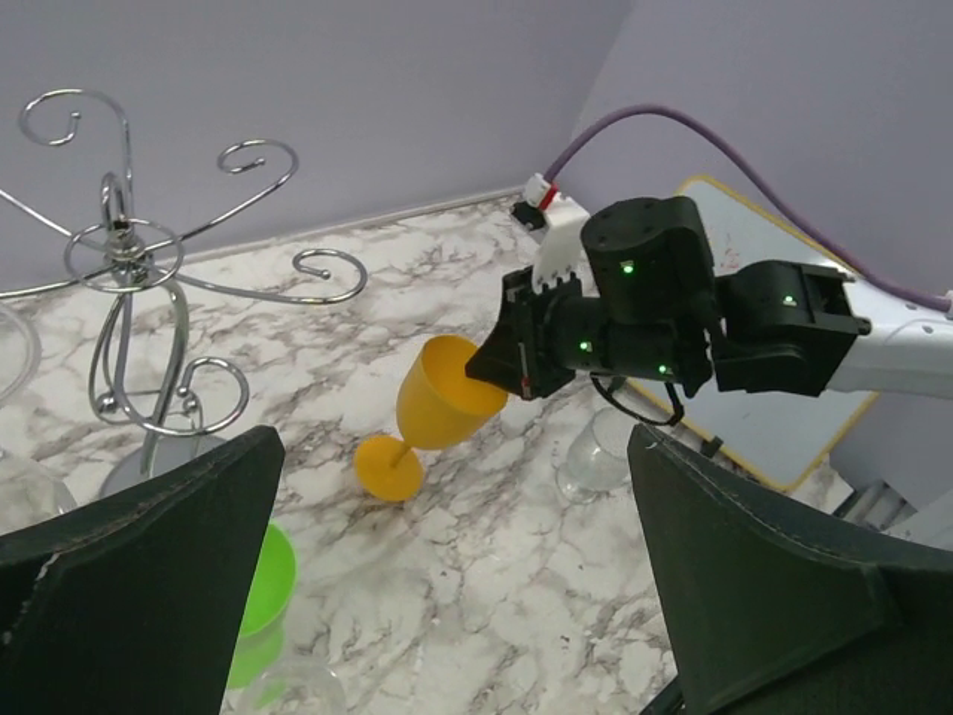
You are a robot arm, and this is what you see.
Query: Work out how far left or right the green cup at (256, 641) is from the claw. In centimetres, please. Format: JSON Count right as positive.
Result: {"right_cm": -13.8}
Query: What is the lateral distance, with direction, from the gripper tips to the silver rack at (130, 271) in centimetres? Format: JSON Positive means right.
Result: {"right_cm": -18.2}
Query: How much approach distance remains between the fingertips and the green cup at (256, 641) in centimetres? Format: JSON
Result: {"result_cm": 2.2}
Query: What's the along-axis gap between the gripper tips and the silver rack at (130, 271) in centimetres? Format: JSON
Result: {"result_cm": 15.7}
